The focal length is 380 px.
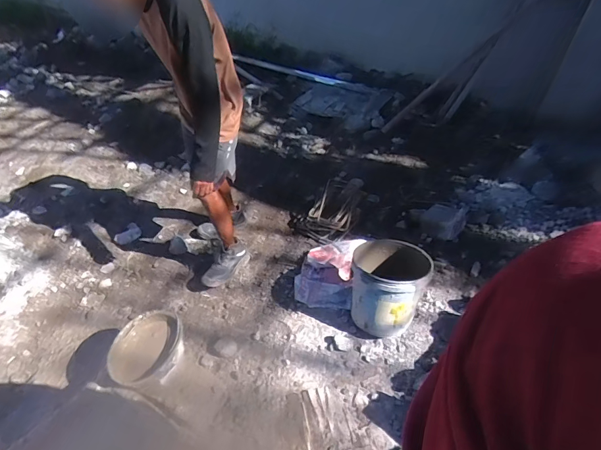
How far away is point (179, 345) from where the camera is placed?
135.2 centimetres

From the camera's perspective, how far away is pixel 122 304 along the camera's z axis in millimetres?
1890

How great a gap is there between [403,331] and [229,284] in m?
0.891

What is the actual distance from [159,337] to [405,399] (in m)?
1.022

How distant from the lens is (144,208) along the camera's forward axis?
2440 millimetres

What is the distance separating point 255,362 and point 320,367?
0.965ft

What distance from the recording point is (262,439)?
138.5 centimetres

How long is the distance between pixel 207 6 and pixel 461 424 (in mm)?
1418

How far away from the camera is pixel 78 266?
6.811 ft

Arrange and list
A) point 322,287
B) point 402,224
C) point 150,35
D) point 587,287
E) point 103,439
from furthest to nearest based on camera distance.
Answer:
point 402,224 > point 322,287 > point 150,35 > point 103,439 > point 587,287

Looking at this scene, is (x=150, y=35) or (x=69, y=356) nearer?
(x=150, y=35)

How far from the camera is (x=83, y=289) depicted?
1955mm

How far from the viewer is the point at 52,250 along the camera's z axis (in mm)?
2190

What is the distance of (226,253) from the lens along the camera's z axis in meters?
1.897

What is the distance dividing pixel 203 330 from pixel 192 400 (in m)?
0.398

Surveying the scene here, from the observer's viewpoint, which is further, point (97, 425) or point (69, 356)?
point (69, 356)

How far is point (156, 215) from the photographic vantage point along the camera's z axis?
93.50 inches

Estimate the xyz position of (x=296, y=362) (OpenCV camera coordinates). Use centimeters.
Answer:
(-2.2, 61.7, 165.1)

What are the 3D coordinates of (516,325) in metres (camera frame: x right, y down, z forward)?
(0.112, 0.053, 0.207)

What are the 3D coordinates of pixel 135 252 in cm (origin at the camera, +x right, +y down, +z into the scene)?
(-99.3, 16.9, 216.0)

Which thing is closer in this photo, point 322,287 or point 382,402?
point 382,402

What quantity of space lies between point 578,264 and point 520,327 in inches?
1.59

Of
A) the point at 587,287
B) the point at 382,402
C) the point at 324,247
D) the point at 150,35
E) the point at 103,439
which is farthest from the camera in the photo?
the point at 324,247
